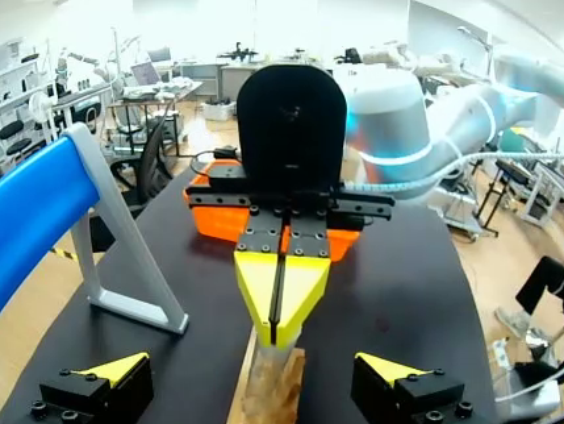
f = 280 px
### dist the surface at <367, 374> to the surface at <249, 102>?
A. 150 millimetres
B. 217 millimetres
A

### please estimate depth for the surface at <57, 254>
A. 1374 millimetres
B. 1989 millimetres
A

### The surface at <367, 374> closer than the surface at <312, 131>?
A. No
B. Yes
B

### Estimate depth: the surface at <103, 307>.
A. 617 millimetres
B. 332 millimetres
B

